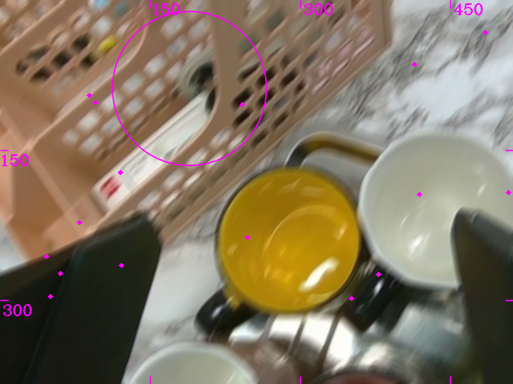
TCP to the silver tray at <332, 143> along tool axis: 18 cm
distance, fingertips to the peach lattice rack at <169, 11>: 25 cm
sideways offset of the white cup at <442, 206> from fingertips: 7 cm right
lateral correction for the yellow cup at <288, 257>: 2 cm left
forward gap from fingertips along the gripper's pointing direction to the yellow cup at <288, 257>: 10 cm
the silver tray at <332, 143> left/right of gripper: Right
